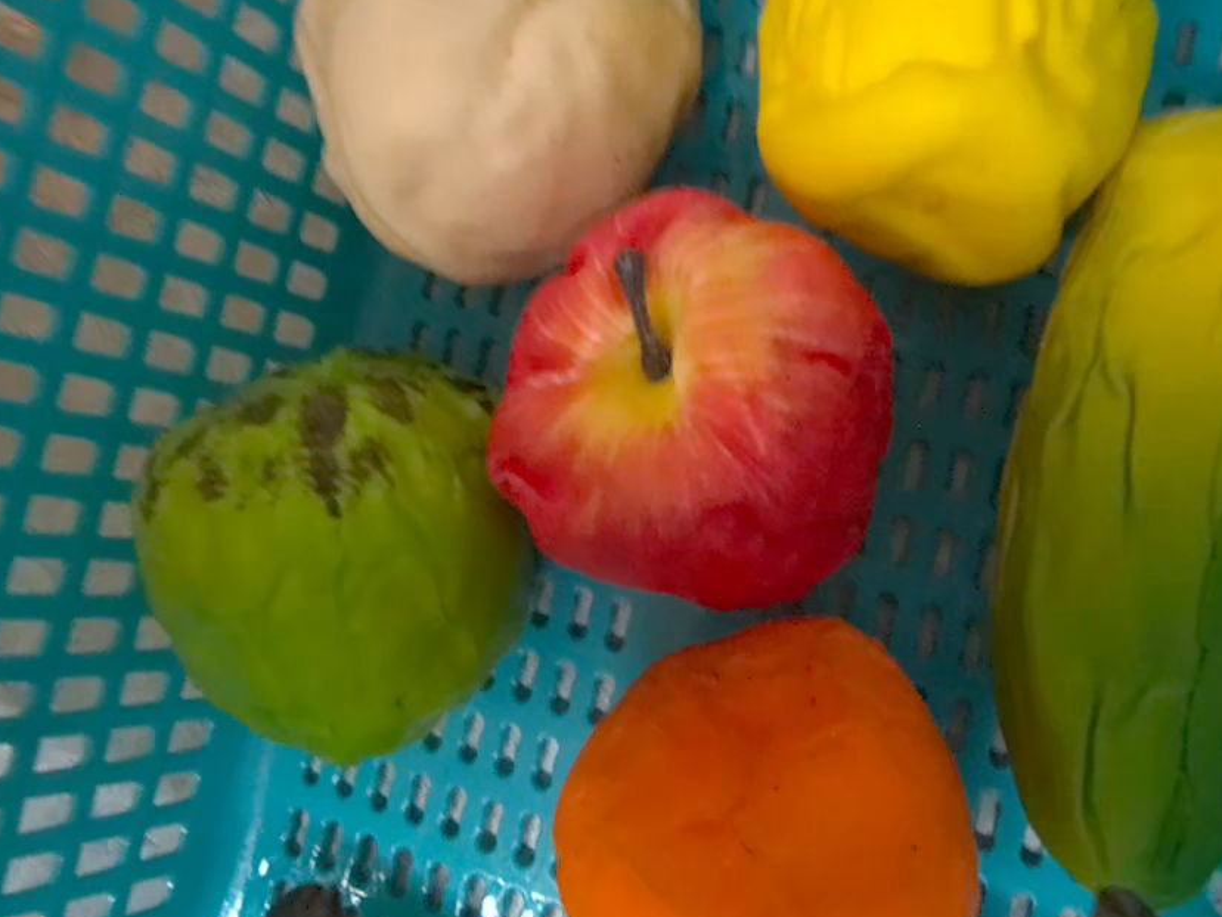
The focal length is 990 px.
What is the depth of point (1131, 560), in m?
0.15
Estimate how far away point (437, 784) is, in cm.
21.6
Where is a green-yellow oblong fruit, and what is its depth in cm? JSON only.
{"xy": [1176, 433], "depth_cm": 14.8}
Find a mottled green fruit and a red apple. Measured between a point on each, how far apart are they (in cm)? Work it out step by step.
Mottled green fruit: at (331, 538), depth ≈ 15.5 cm
Red apple: at (695, 414), depth ≈ 14.9 cm
Offset in the image plane ≈ 6.0 cm
Depth offset = 15.5 − 14.9 = 0.6 cm
Total distance = √(offset in the image plane² + depth offset²) = √(6.0² + 0.6²) = 6.0 cm
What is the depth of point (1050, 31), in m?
0.15
